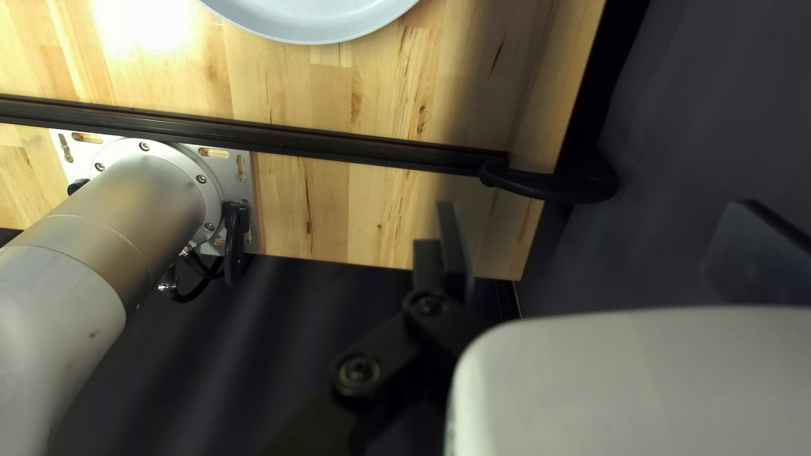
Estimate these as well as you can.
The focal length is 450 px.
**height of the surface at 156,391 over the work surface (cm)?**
It's 5.9 centimeters up.

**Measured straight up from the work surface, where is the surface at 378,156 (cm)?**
Its height is 2.0 centimeters.

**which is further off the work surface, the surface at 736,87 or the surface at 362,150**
It's the surface at 736,87.

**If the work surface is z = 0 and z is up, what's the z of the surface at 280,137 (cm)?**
Its height is 1.5 centimeters.

